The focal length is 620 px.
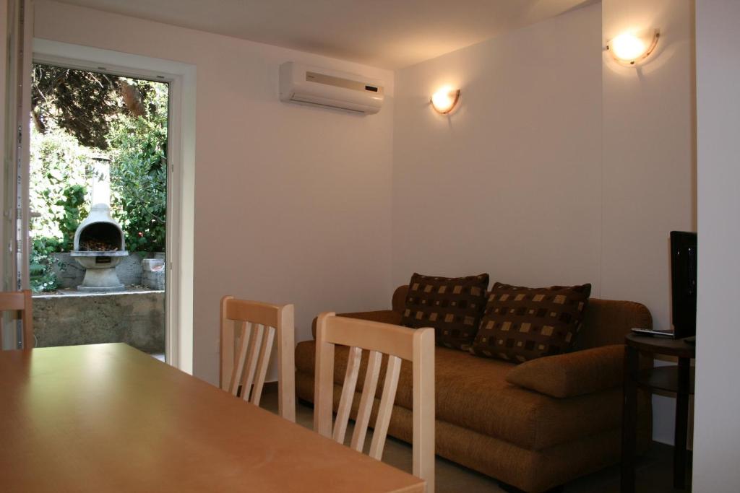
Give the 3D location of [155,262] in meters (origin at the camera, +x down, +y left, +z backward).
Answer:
(0.11, 1.50, -4.36)

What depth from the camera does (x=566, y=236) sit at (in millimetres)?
3771

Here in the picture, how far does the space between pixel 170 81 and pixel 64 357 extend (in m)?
3.00

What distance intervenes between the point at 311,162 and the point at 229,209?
2.46 feet

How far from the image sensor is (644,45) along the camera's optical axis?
10.8ft

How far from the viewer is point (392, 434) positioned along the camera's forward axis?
11.0 ft

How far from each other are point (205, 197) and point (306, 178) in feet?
2.63

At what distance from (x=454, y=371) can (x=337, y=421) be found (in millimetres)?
1817

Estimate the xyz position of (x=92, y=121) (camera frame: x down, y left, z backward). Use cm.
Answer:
(-81, 181, -406)

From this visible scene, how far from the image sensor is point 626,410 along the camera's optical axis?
2.57m

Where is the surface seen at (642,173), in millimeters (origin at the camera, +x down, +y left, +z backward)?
(-389, -1454, -3330)

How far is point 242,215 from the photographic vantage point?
442 centimetres

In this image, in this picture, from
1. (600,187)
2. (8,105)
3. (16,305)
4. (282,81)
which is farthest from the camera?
(282,81)

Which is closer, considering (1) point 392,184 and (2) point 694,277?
(2) point 694,277

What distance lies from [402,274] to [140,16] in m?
2.65

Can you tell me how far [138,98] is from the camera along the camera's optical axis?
14.1 feet

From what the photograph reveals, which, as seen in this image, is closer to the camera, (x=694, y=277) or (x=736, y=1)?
(x=736, y=1)

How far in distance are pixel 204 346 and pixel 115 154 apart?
1.42m

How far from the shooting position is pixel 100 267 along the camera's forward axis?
4074mm

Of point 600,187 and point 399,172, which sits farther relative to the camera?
point 399,172

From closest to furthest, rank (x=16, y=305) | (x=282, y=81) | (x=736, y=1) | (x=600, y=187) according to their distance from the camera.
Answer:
(x=736, y=1), (x=16, y=305), (x=600, y=187), (x=282, y=81)

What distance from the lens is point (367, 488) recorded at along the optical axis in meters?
0.89

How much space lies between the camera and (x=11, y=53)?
9.36 ft
